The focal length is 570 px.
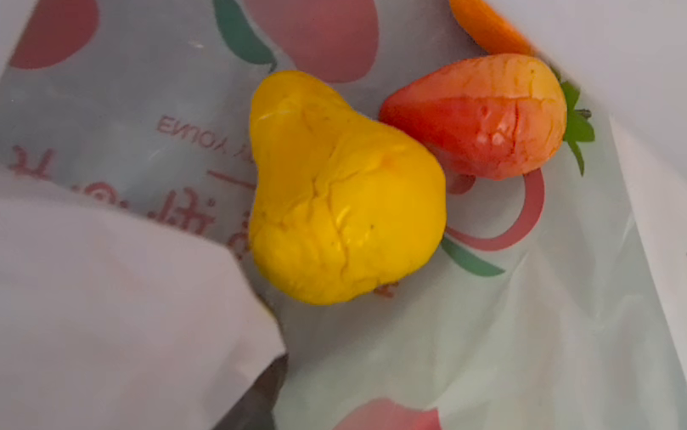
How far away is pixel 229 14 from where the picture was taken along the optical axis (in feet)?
0.784

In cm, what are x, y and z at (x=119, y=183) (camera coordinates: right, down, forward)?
(-7.5, -1.3, 23.4)

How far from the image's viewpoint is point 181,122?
0.237 meters

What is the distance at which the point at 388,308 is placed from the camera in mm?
250

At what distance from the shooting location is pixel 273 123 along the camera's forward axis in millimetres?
209

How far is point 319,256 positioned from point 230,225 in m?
0.056

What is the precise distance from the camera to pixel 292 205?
0.649 feet

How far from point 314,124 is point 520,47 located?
0.327 ft

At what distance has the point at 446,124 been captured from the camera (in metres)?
0.218

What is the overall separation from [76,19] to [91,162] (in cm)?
4.8

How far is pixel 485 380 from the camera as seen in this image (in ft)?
0.840

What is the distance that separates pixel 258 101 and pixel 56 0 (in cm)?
7.9

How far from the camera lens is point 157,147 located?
23.6 cm

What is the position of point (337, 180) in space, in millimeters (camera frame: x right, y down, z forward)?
(0, -11, 194)

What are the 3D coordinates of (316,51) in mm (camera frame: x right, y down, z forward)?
(-10, -65, 245)

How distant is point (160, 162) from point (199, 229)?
0.027 meters

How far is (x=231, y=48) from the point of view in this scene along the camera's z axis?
0.786ft

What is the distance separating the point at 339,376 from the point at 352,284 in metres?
0.058
